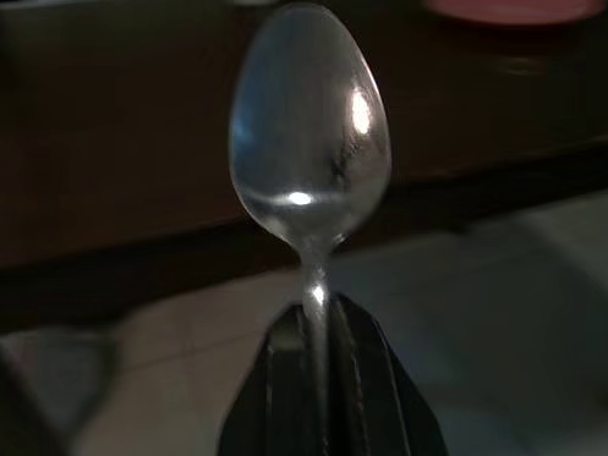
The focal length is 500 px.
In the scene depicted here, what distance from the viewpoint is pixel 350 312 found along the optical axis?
0.315ft

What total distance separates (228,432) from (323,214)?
60 millimetres

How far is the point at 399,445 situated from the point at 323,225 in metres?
0.062

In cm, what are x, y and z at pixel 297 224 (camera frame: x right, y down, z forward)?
(-0.2, -0.1, 12.2)

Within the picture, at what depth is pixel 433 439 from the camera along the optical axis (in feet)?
0.232

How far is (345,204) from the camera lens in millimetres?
121

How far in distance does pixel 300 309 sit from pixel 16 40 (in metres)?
0.848

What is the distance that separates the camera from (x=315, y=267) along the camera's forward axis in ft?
0.393

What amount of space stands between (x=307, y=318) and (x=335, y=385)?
1.9cm

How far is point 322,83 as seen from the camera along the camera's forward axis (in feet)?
0.414

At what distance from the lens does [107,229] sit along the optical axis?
0.312m

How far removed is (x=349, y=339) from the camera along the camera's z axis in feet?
0.279

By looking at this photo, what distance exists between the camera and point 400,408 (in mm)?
73

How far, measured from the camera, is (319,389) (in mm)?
77

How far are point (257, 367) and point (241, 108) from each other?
0.074m

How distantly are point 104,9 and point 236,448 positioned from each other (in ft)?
2.982

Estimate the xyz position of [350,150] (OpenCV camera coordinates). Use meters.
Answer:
(0.011, -0.018, 0.123)

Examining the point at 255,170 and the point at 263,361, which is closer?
the point at 263,361

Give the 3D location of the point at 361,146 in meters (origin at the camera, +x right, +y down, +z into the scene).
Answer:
(0.014, -0.020, 0.123)
